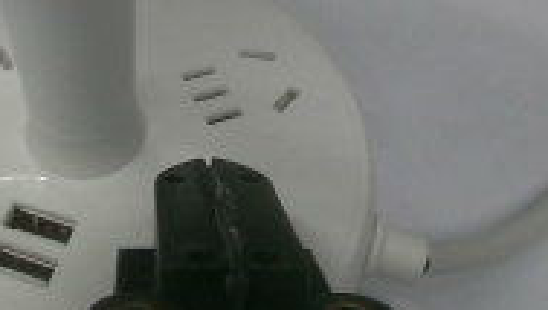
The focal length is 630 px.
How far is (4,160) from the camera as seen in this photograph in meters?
0.117

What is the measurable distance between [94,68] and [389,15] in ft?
0.407

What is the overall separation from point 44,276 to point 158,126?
39mm

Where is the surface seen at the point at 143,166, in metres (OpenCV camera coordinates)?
(-0.026, 0.002, 0.121)

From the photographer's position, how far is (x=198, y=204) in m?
0.090

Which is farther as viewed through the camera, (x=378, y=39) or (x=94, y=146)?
(x=378, y=39)

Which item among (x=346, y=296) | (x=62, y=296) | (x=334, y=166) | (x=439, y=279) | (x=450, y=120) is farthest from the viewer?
(x=450, y=120)

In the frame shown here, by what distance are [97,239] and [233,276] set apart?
0.142 feet

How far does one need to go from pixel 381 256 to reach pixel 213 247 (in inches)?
2.30

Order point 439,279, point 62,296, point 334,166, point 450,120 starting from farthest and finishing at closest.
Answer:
point 450,120
point 439,279
point 334,166
point 62,296

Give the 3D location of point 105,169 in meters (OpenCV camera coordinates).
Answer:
(-0.032, 0.003, 0.118)

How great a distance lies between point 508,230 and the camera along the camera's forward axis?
162mm

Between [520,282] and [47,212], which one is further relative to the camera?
[520,282]

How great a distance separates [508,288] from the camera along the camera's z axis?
155 millimetres

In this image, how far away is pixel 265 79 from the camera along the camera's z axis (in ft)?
0.462

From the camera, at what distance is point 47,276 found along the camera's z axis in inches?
4.13

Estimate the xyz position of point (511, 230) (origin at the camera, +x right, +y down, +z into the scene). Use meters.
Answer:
(0.055, 0.018, 0.162)

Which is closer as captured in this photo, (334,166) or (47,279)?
(47,279)

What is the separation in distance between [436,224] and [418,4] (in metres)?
0.080

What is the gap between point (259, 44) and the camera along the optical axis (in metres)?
0.147

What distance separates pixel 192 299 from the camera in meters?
0.076

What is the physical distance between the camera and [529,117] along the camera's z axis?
18.8cm

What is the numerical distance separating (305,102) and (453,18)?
8.8 cm
